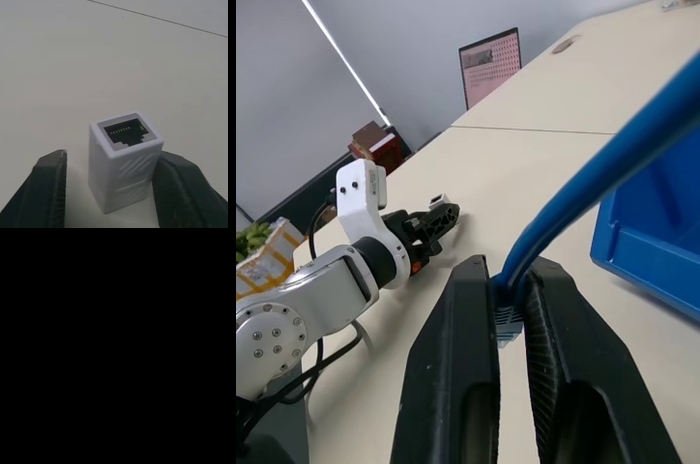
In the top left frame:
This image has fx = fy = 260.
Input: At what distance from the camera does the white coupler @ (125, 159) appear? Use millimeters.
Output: approximately 81 millimeters
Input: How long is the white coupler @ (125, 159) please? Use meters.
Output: approximately 0.034 meters
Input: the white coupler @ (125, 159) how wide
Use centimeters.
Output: approximately 2.4 centimeters
